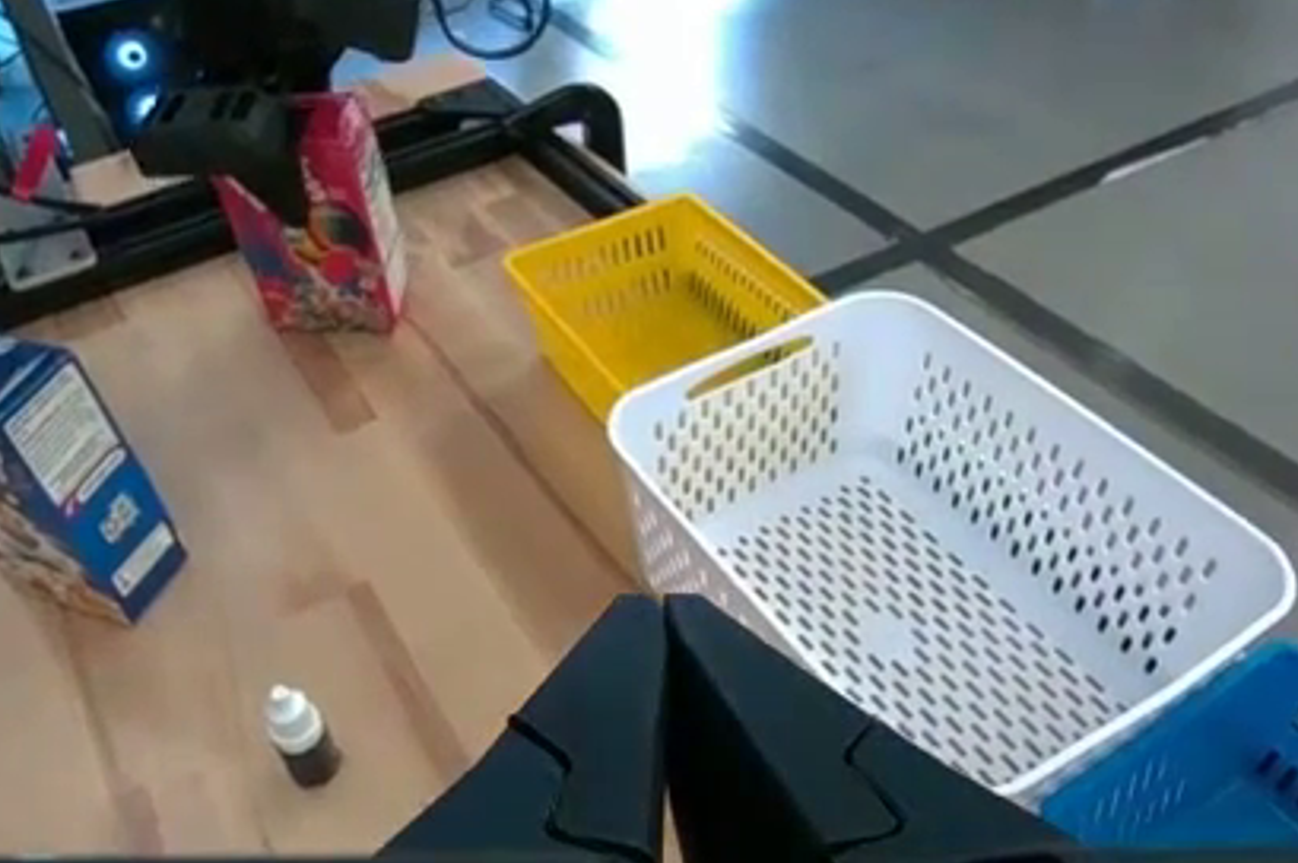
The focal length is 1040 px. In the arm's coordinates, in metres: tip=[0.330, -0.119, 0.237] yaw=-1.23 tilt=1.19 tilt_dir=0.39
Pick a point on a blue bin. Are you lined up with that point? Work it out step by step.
Blue bin: pixel (1280, 759)
Spot straight below the gripper: below the picture
Gap right in the picture: about 0.192 m
Gap up in the picture: about 0.117 m
Picture right, in the arm's axes = (cos(yaw), sin(yaw)) = (cos(-1.23), sin(-1.23)) = (0.334, -0.942)
Picture up, in the arm's axes = (-sin(yaw), cos(yaw)) = (0.942, 0.334)
Move = gap right * picture right + gap up * picture up = 0.192 * (0.334, -0.942) + 0.117 * (0.942, 0.334) = (0.174, -0.142) m
New position = tip + move = (0.330, -0.119) + (0.174, -0.142) = (0.504, -0.261) m
Distance to move = sqrt(0.174^2 + (-0.142)^2) = 0.225 m
Lined up (within 0.02 m)? 0.225 >= 0.02, so no
